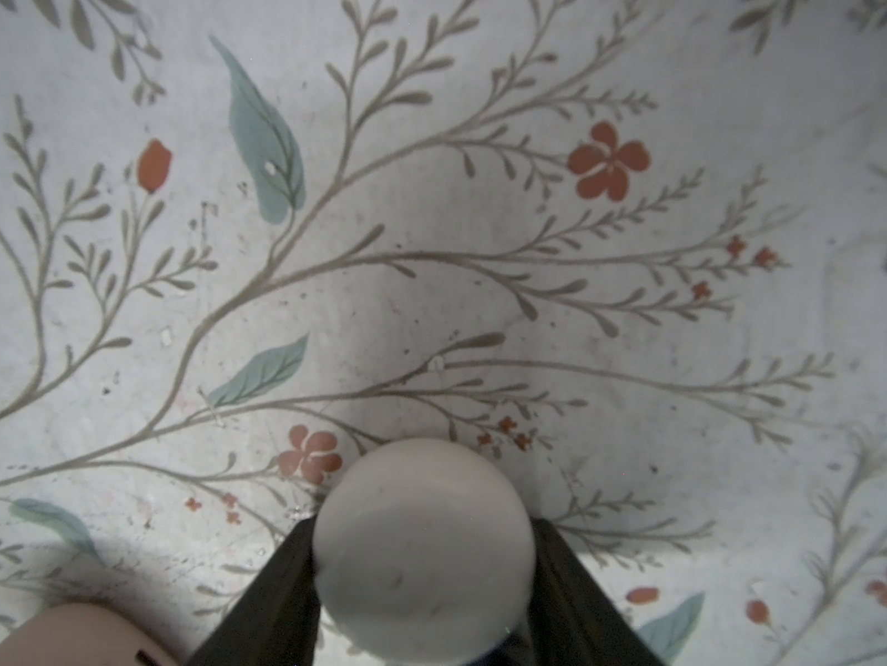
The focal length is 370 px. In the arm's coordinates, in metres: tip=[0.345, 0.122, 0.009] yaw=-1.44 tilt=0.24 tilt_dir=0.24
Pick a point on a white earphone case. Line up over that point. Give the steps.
White earphone case: at (425, 548)
Spot straight below the gripper: (430, 539)
Offset right in the picture ≈ 0.000 m
Offset up in the picture ≈ 0.014 m (as if seen from straight overhead; perspective puts the point's pixel below the landing spot)
Picture right, in the arm's axes = (cos(yaw), sin(yaw)) = (cos(-1.44), sin(-1.44)) = (0.130, -0.991)
Picture up, in the arm's axes = (-sin(yaw), cos(yaw)) = (0.991, 0.130)
Move = offset right · picture right + offset up · picture up = 0.000 · (0.130, -0.991) + 0.014 · (0.991, 0.130) = (0.014, 0.002) m
Target = tip + move = (0.345, 0.122) + (0.014, 0.002) = (0.359, 0.124) m
Distance to move = √(0.014² + 0.002²) = 0.014 m
Already lined up (within 0.02 m)? 0.014 < 0.02, so yes
